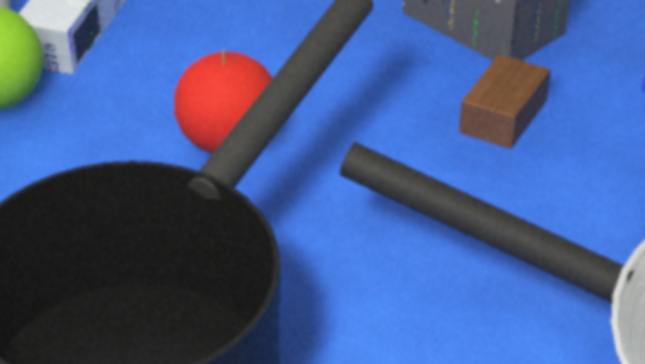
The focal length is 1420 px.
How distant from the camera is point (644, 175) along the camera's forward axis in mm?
924

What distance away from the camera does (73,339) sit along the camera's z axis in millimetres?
807

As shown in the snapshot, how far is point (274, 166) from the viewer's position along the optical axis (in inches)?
36.70

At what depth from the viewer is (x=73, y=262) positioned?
2.685ft

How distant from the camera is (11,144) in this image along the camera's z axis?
3.119 feet

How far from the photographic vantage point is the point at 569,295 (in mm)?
841

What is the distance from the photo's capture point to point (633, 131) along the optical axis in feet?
3.145

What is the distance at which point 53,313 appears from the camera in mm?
822
